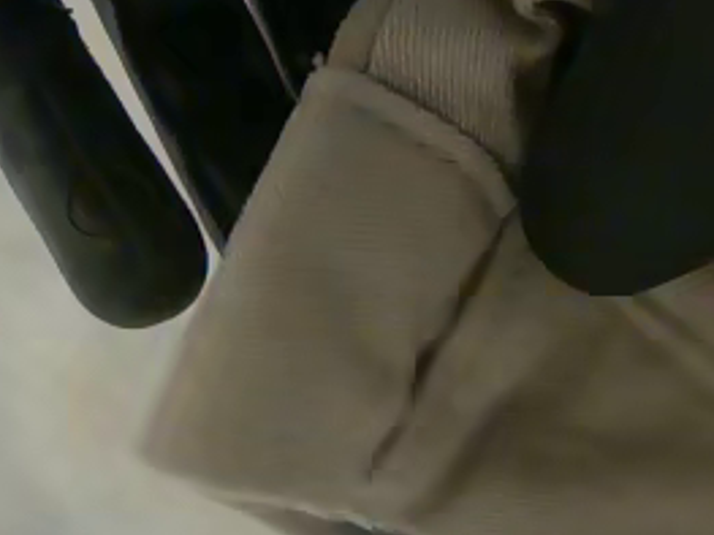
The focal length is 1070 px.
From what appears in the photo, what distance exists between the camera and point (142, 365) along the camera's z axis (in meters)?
0.57

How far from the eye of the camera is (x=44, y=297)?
0.59 m

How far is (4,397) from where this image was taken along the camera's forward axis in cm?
57.9

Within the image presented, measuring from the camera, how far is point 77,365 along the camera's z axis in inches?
22.74

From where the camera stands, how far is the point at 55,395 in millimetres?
576

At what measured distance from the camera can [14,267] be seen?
23.23 inches
